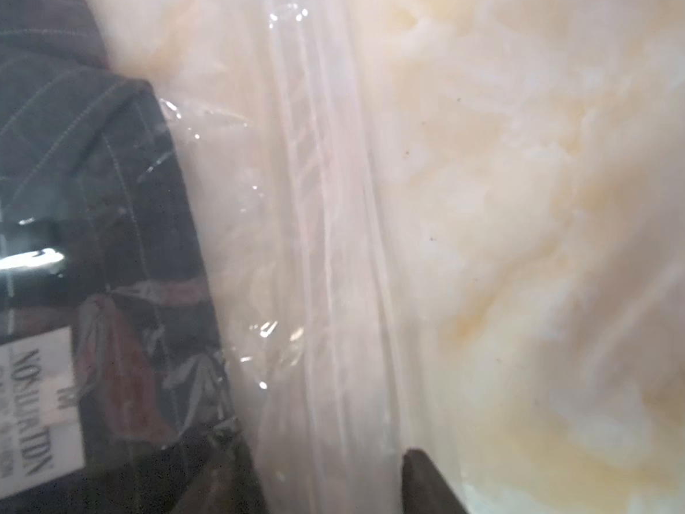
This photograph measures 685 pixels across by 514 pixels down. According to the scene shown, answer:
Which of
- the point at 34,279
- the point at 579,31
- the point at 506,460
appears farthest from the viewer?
the point at 579,31

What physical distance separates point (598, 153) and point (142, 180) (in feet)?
0.44

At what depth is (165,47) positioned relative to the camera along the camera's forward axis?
11.9cm

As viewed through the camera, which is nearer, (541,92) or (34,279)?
(34,279)

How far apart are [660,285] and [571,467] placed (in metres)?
0.06

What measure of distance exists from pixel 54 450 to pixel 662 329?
15.9 centimetres

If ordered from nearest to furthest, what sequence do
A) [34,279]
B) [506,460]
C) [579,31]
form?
[34,279] → [506,460] → [579,31]

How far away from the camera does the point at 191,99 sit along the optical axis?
0.12 metres

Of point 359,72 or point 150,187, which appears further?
point 359,72

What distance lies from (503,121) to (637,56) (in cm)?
5.0

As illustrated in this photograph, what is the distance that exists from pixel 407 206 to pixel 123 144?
0.266 ft

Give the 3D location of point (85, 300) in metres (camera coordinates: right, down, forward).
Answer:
(-0.061, 0.010, 0.088)

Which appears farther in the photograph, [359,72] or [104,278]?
[359,72]

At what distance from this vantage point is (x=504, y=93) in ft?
0.42

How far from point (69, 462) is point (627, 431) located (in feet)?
0.46

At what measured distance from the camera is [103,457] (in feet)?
0.28

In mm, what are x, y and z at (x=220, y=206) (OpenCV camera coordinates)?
(-37, -14, 113)

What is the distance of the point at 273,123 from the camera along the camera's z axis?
0.12 meters

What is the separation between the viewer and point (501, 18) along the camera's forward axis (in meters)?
0.13

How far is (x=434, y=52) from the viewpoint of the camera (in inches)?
5.06

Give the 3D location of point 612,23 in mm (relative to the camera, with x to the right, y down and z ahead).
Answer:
(88, -72, 134)

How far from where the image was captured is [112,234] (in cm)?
9.2

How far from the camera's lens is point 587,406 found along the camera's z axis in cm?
11.2
